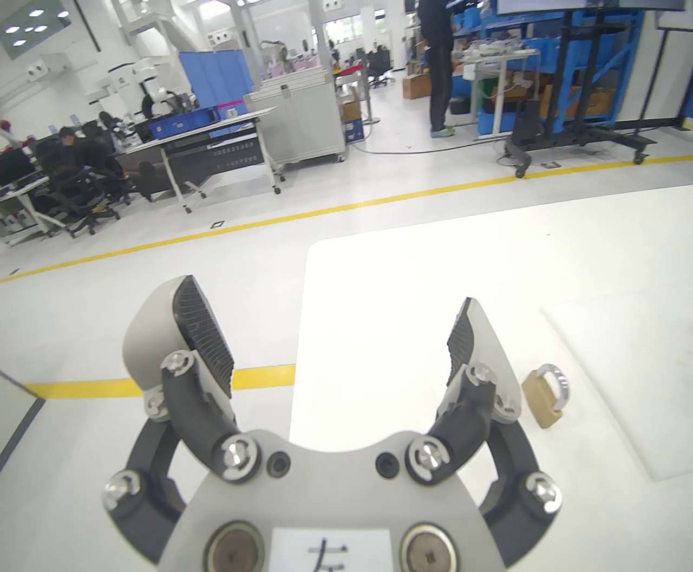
Depth to the padlock near (x=543, y=398), please. (in metres) A rough figure will do. Number only. Answer: 0.2
What's the range from the camera to the point at (x=172, y=138)? (in metres) A rough figure will do. Number only. Answer: 2.2
What's the camera depth reading for the point at (x=199, y=91)? (in metres) A rough figure will do. Number only. Answer: 4.0
